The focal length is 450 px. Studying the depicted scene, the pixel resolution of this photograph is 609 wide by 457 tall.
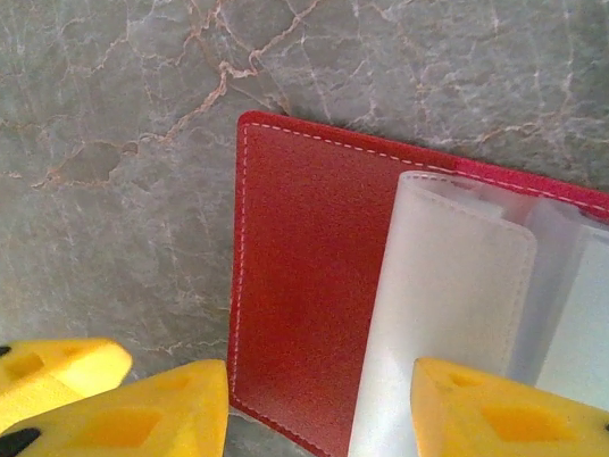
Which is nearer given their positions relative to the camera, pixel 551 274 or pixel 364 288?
pixel 551 274

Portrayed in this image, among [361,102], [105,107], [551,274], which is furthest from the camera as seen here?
[105,107]

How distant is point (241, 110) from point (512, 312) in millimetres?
90

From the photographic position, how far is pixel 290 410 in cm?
14.8

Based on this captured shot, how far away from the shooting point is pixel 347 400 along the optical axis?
0.428 ft

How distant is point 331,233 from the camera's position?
0.384 feet

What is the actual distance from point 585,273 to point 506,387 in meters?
0.025

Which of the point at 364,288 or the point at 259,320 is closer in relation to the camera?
the point at 364,288

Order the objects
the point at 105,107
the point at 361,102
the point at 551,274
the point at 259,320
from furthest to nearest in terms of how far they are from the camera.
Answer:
1. the point at 105,107
2. the point at 259,320
3. the point at 361,102
4. the point at 551,274

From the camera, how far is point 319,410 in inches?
5.46

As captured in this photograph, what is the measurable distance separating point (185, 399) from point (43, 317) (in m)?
0.236

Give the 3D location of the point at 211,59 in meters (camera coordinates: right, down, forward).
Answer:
(-0.028, -0.050, 0.131)

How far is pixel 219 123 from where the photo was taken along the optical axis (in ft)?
0.449

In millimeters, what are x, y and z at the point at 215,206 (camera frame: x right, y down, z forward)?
(-30, -8, 149)

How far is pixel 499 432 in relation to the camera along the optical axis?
0.239ft

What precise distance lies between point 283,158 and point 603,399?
89 millimetres

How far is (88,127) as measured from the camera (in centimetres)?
18.0

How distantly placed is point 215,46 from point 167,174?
2.01 inches

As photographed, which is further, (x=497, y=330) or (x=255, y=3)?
(x=255, y=3)

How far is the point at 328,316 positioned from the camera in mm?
126

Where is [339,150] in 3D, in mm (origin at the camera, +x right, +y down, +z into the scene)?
(9, -19, 109)

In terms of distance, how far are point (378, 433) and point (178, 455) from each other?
0.057m

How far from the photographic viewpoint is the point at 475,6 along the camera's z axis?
86 mm
